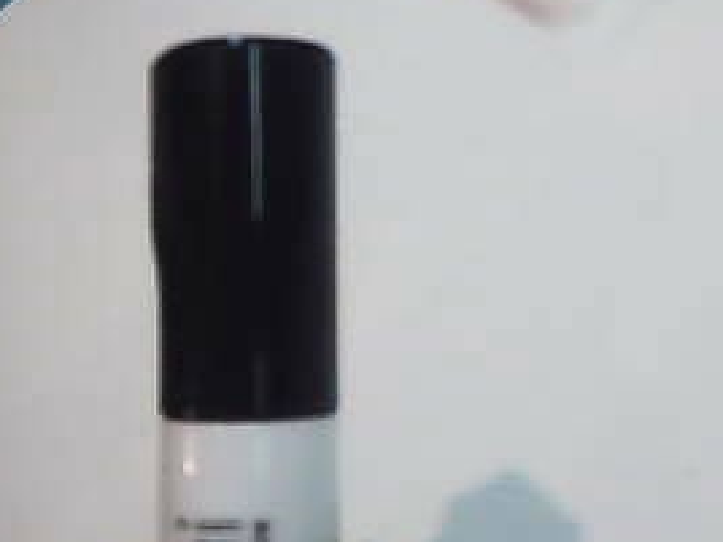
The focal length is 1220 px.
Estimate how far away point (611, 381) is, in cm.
27.5
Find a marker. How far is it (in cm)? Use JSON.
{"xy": [238, 106], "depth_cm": 10.1}
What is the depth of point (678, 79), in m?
0.336
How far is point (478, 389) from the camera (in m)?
0.296
